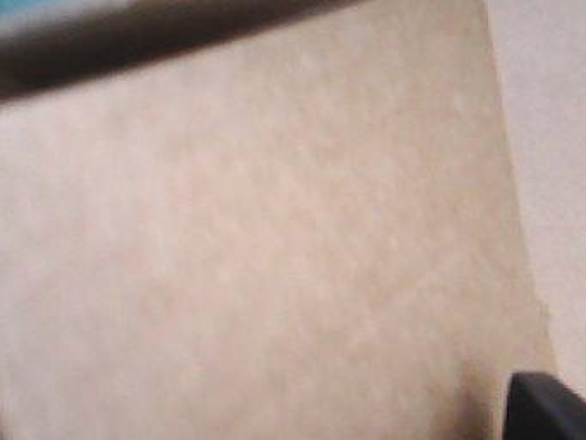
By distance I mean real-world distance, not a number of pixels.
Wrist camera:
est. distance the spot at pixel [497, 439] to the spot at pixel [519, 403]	3.7cm
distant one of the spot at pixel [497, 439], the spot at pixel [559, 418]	The spot at pixel [497, 439]
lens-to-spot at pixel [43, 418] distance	7.1cm
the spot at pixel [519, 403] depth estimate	11.1cm
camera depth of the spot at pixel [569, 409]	10.4cm
